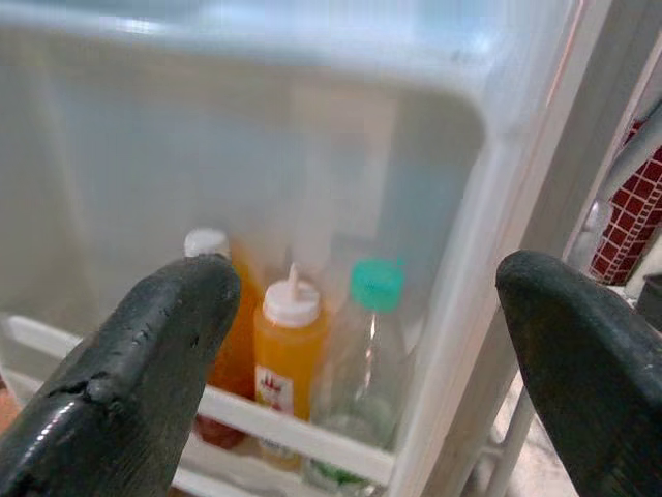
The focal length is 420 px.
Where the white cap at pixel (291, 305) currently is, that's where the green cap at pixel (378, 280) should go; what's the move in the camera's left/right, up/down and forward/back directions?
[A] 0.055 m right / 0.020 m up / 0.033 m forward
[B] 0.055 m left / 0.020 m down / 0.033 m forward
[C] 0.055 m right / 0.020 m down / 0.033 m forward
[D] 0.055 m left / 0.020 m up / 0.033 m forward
[B]
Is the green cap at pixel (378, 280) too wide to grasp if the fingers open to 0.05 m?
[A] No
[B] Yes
[A]
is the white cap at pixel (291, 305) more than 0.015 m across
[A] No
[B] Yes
[B]
